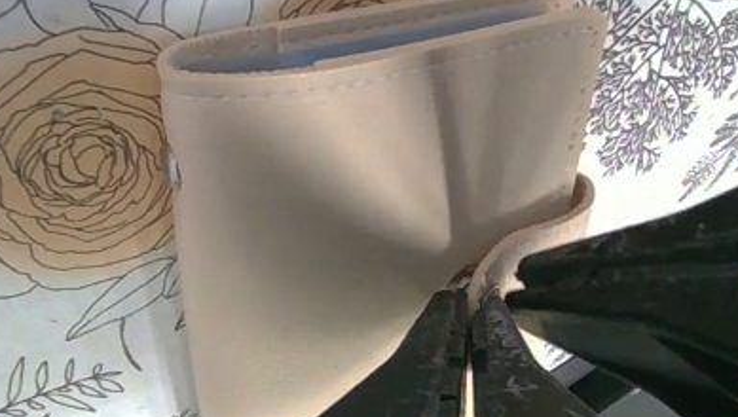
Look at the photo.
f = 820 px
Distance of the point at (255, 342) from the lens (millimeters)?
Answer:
135
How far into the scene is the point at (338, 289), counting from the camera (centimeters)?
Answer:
13.3
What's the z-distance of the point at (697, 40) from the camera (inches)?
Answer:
7.0
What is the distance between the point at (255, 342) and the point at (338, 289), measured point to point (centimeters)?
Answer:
1.6
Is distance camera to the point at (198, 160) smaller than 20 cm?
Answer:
yes
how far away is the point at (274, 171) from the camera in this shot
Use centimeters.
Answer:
11.7
